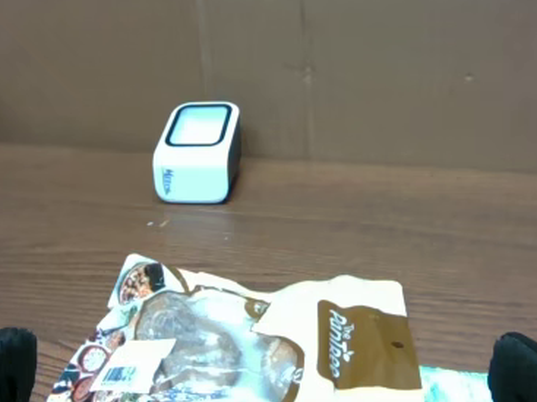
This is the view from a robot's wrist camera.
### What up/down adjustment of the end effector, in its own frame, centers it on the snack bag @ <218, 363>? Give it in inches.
The up/down move of the end effector in its own frame that lines it up with the snack bag @ <218, 363> is 6.5 inches down.

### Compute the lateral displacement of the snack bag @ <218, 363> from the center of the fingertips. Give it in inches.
Measured left/right from the fingertips, the snack bag @ <218, 363> sits 1.2 inches to the left.

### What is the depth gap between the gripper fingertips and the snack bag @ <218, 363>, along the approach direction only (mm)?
The along-axis distance from the fingertips to the snack bag @ <218, 363> works out to 159 millimeters.

